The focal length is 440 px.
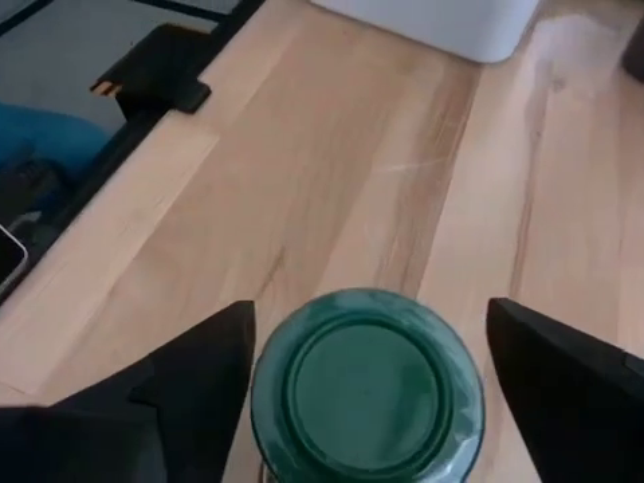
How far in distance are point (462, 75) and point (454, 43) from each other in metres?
0.030

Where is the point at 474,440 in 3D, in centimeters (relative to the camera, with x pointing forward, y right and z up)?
(8.0, 2.8, -3.7)

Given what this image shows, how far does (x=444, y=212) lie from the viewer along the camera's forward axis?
0.239 metres

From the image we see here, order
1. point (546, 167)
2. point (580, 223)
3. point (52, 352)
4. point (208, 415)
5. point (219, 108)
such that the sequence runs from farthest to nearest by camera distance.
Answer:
1. point (219, 108)
2. point (546, 167)
3. point (580, 223)
4. point (52, 352)
5. point (208, 415)

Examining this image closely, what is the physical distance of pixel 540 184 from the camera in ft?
0.825

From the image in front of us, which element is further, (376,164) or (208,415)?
(376,164)

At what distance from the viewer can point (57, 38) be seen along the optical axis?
1.695 meters

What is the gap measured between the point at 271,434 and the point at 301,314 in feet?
0.079

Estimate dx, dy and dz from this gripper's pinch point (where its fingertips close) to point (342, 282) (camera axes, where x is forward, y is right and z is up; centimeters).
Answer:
(10.6, -0.2, -0.1)

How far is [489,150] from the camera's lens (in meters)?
0.266

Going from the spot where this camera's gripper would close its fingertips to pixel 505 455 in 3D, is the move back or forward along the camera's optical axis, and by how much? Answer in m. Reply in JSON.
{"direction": "forward", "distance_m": 0.063}

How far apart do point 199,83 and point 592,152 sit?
0.837ft

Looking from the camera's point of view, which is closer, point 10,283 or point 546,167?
point 10,283

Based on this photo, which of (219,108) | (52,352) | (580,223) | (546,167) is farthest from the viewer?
(219,108)

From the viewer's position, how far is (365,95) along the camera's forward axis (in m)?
0.294

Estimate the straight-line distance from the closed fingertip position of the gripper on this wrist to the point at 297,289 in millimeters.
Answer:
106

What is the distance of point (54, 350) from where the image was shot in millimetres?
195

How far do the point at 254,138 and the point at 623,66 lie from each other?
0.274m

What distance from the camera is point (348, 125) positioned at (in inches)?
10.92

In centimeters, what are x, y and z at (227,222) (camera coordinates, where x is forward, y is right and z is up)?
(23.4, -5.1, 1.0)

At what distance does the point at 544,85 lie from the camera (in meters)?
0.303

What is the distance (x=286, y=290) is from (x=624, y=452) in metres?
0.163

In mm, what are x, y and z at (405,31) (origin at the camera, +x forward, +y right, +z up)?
(328, 63, 159)

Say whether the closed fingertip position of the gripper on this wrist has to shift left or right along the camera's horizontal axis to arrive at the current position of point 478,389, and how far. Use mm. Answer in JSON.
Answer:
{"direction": "right", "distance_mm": 18}

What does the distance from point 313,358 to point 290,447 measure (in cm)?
1.7

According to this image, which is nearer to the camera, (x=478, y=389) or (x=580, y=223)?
(x=478, y=389)

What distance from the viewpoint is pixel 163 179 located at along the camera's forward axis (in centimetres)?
25.1
